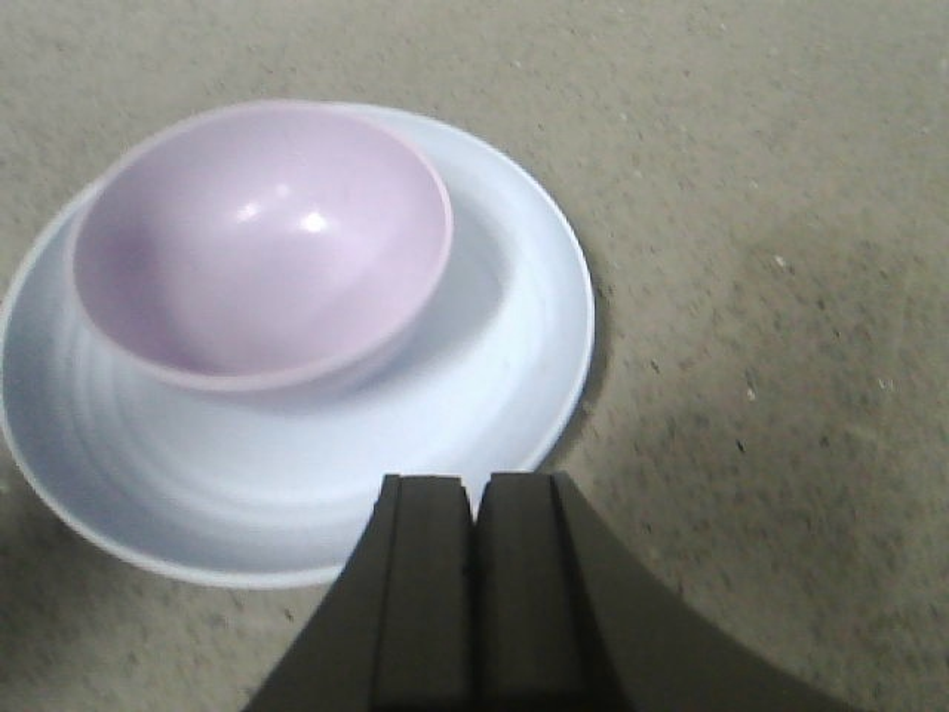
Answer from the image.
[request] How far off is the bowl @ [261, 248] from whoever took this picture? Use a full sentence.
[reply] The camera is separated from the bowl @ [261, 248] by 309 mm.
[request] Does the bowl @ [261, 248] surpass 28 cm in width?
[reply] no
